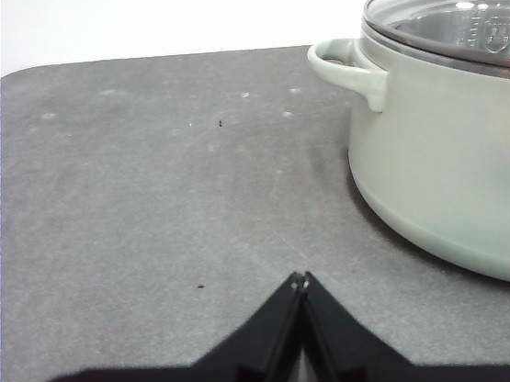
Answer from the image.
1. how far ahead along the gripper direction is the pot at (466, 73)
Close to 0.089 metres.
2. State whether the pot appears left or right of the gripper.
Looks like right.
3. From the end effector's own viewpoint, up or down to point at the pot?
The answer is up.
